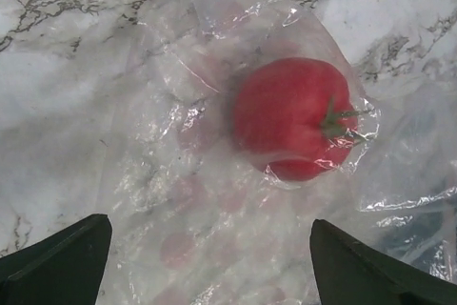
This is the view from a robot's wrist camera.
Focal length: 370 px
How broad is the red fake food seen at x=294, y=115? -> Around 7.6 cm across.
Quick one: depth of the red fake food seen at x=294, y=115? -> It's roughly 21.3 cm from the lens.
